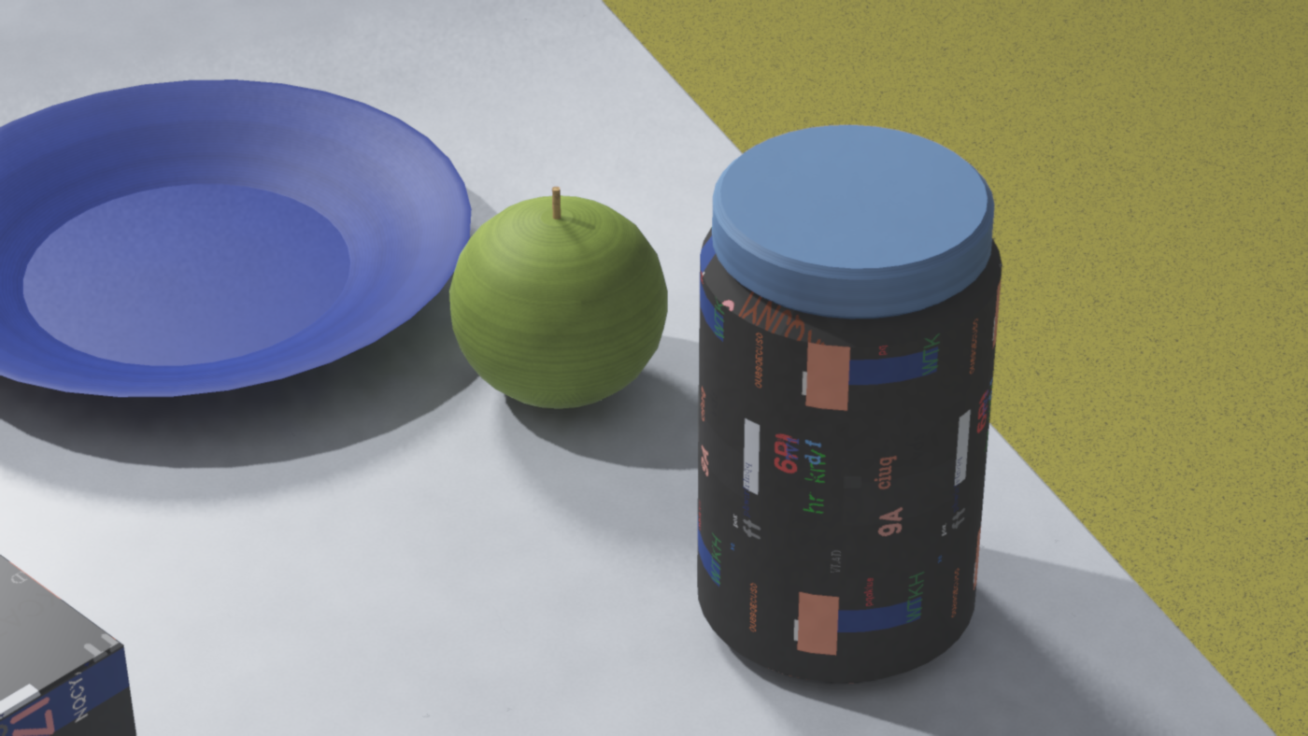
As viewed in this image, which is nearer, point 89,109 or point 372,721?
point 372,721

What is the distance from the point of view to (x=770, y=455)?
0.757m

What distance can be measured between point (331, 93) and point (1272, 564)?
1.113 metres

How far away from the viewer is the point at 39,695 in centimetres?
69.0

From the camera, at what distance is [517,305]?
86.7cm

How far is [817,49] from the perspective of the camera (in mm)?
2533

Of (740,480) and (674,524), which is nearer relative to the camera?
(740,480)

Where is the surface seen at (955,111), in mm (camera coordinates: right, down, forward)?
(249, -212, 2448)

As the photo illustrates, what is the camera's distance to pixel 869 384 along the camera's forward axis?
2.416 feet

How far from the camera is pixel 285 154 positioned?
1.005 m

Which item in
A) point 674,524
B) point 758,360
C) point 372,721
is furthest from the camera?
point 674,524

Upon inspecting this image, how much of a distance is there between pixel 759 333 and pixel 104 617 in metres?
0.215

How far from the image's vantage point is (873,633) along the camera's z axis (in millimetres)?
785

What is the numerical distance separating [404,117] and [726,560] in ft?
1.016

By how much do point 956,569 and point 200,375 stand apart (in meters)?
0.251

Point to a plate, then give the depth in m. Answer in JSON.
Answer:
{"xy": [214, 235], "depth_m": 0.976}

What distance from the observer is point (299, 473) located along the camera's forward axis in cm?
87.9

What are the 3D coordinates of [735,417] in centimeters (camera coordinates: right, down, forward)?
(2.1, 1.3, 76.0)
